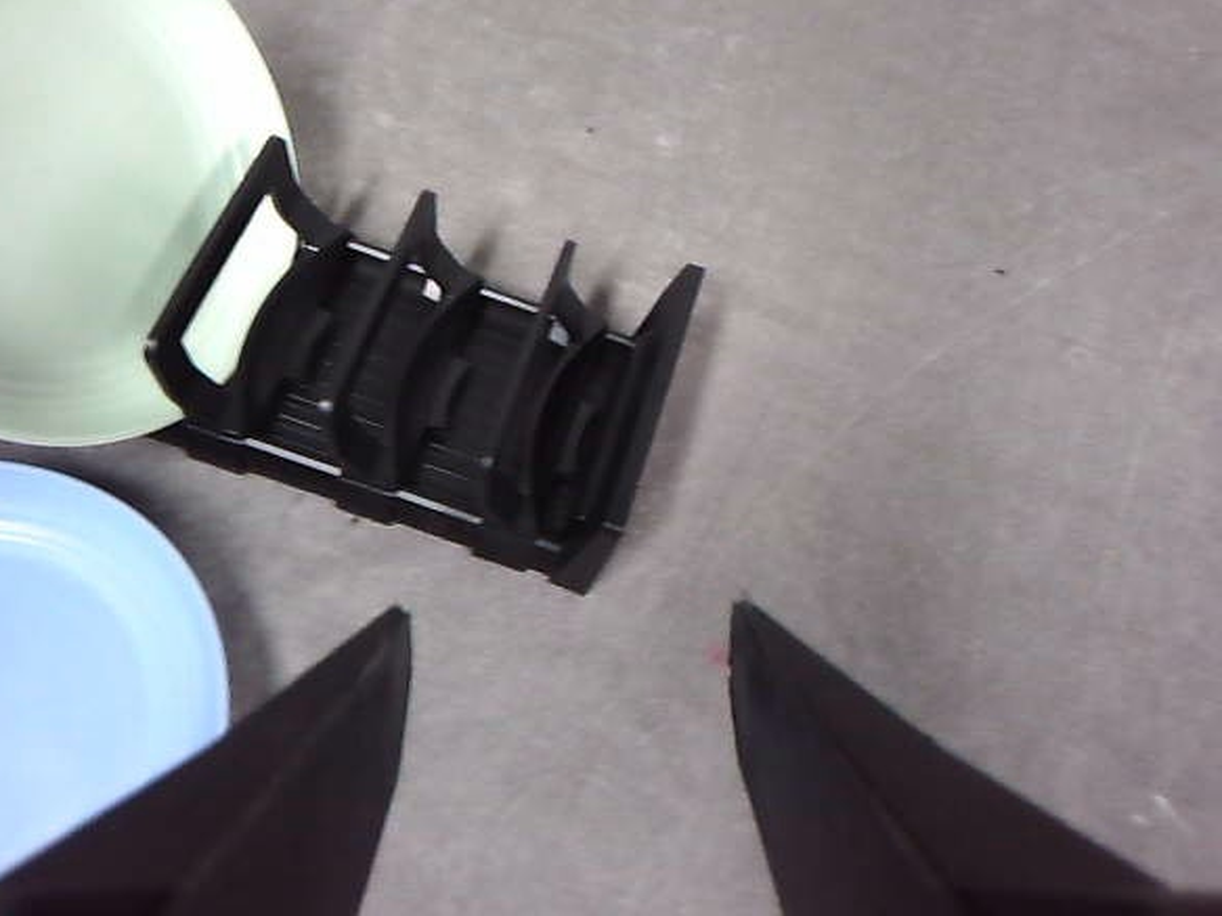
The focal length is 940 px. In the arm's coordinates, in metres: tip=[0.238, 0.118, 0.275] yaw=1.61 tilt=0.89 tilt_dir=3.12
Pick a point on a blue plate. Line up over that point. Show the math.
Blue plate: at (55, 669)
Spot straight below the gripper: (506, 838)
Gap right in the image ≈ -0.163 m
Gap up in the image ≈ 0.049 m
Image right, in the arm's axes = (cos(yaw), sin(yaw)) = (cos(1.61), sin(1.61)) = (-0.039, 0.999)
Image up, in the arm's axes = (-sin(yaw), cos(yaw)) = (-0.999, -0.039)
Move = gap right × image right + gap up × image up = -0.163 × (-0.039, 0.999) + 0.049 × (-0.999, -0.039) = (-0.043, -0.165) m
New position = tip + move = (0.238, 0.118) + (-0.043, -0.165) = (0.195, -0.047) m
Distance to move = √((-0.043)² + (-0.165)²) = 0.171 m
Lined up already (within 0.02 m)? 0.171 ≥ 0.02, so no
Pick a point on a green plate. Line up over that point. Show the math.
Green plate: at (82, 103)
Spot straight below the gripper: (506, 838)
Gap right in the image ≈ -0.177 m
Gap up in the image ≈ 0.244 m
Image right, in the arm's axes = (cos(yaw), sin(yaw)) = (cos(1.61), sin(1.61)) = (-0.039, 0.999)
Image up, in the arm's axes = (-sin(yaw), cos(yaw)) = (-0.999, -0.039)
Move = gap right × image right + gap up × image up = -0.177 × (-0.039, 0.999) + 0.244 × (-0.999, -0.039) = (-0.237, -0.186) m
New position = tip + move = (0.238, 0.118) + (-0.237, -0.186) = (0.001, -0.068) m
Distance to move = √((-0.237)² + (-0.186)²) = 0.301 m
Lined up already (within 0.02 m)? 0.301 ≥ 0.02, so no
